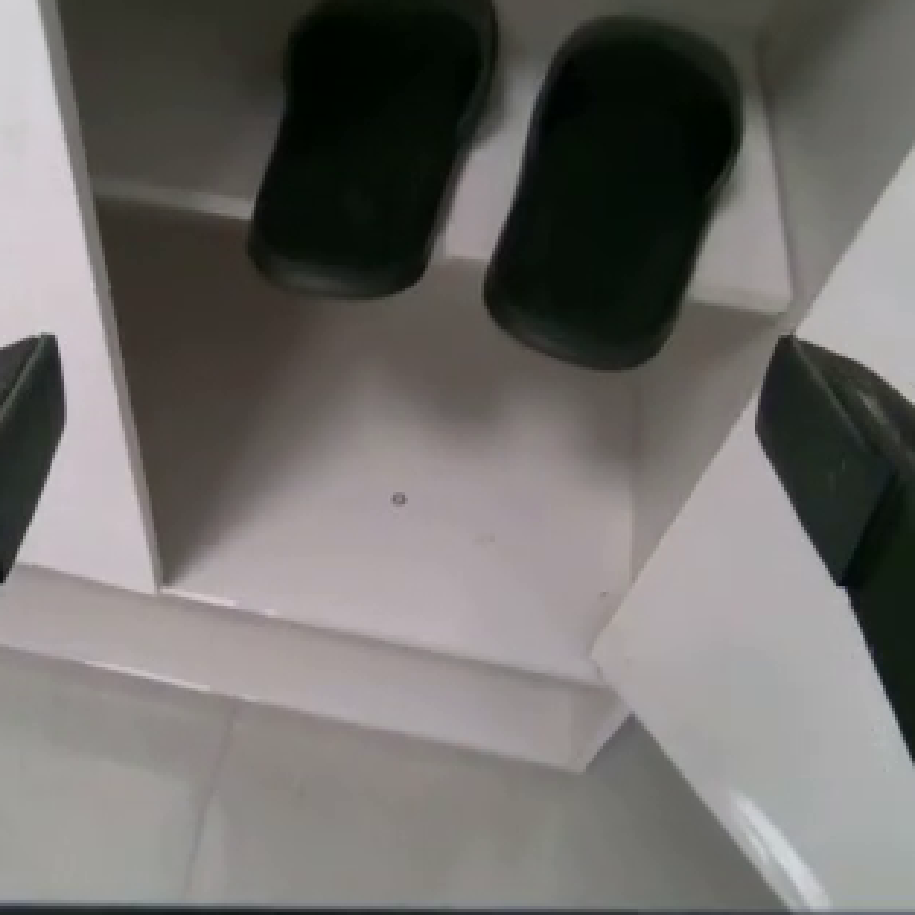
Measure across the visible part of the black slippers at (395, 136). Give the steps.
Real size: about 7.7 cm
Edges: (284, 114), (467, 151)
Size in pixels = sqrt((467 - 284)^2 + (151 - 114)^2) = 187 px
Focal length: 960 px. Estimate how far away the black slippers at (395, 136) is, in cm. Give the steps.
Depth = focal length * real size / size in pixels = 960 * 7.7 / 187 = 39.5 cm
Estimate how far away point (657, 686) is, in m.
0.439
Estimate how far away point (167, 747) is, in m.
0.603
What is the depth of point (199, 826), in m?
0.576
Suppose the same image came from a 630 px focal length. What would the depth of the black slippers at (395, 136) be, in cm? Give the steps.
Depth = focal length * real size / size in pixels = 630 * 7.7 / 187 = 25.9 cm
